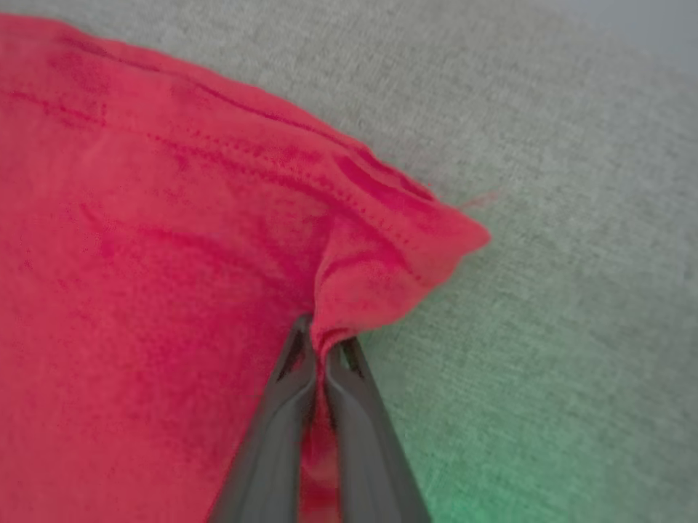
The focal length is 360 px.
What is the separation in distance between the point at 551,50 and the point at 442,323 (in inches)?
3.82

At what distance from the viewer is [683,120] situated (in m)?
0.12

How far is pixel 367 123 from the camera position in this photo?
0.12 meters

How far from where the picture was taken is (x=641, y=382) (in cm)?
11.5

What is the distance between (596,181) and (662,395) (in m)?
0.07

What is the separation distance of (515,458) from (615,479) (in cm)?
3.0

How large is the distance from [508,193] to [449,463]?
0.09 metres

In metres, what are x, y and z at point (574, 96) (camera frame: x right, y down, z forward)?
(0.073, -0.054, 0.123)

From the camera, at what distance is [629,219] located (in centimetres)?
11.9

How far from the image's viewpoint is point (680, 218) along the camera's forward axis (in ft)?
0.39

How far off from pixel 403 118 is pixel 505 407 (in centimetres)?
9.6

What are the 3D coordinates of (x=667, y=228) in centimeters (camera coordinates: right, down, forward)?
(9.9, -1.0, 12.0)

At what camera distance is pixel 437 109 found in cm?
12.1

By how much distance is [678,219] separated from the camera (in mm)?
120

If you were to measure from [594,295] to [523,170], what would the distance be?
0.04 meters

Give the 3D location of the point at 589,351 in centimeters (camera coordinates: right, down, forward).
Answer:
(7.2, 2.7, 11.6)

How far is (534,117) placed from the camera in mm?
122

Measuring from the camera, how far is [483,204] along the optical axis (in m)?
0.12
